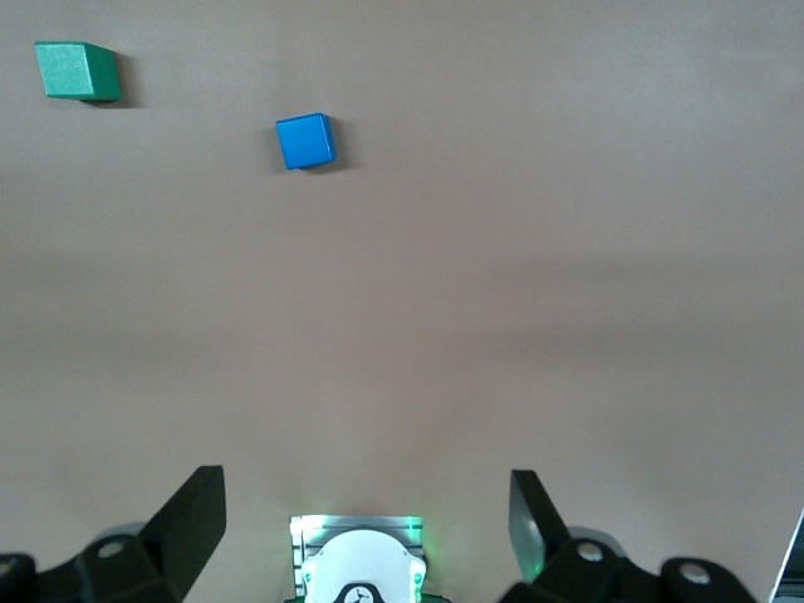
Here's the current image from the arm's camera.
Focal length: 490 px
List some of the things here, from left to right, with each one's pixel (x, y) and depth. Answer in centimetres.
green cube: [83, 70], 47.8 cm
blue cube: [307, 141], 50.5 cm

